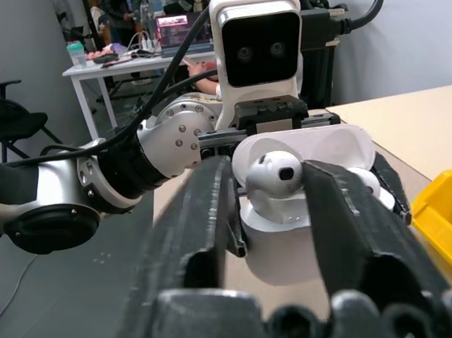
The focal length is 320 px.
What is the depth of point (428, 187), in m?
0.329
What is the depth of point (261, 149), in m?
0.114
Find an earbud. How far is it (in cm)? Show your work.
Position in the image: (272, 174)
Endpoints: (274, 151), (274, 197)
Size in the image = 197 - 151 = 46 px
Real size ≈ 1.5 cm
Depth = focal length × real size / size in the image = 320 × 1.5 / 46 = 10.4 cm
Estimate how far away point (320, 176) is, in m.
0.084
